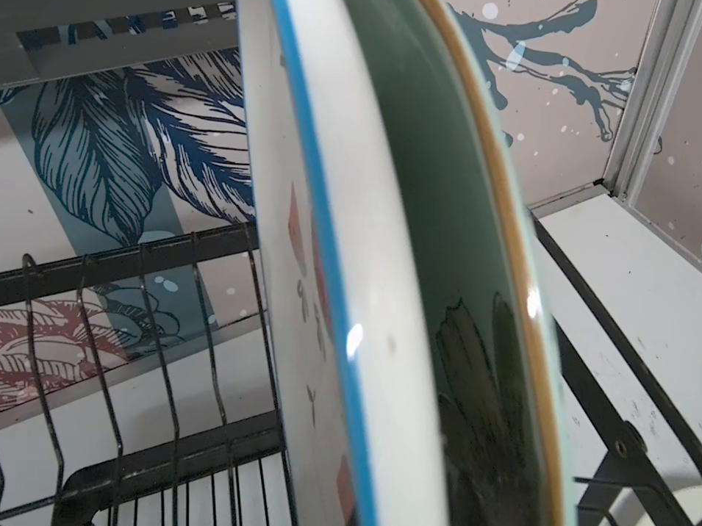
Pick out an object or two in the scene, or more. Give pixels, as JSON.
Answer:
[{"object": "mint plate", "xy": [443, 236]}, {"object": "blue-rimmed cream plate", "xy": [373, 275]}]

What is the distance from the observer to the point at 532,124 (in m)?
0.568

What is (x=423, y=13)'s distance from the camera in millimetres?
75

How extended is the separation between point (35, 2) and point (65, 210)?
26.9 cm

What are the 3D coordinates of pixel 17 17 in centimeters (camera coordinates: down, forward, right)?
(-8.8, 19.6, -12.4)

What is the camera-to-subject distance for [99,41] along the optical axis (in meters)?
0.224

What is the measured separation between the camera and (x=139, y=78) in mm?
390

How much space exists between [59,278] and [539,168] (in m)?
0.548

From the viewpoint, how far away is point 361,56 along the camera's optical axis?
6.7cm

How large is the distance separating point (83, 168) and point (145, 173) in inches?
1.74

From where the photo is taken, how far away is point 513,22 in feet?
1.544

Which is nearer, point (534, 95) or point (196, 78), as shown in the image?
point (196, 78)

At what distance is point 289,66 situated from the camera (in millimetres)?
65

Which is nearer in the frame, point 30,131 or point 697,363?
point 30,131

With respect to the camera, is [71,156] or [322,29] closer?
[322,29]

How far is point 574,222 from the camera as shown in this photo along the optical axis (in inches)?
23.88

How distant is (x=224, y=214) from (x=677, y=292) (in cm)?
49.2

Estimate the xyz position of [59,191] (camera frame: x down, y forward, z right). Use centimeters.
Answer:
(-5.6, 42.2, -22.7)
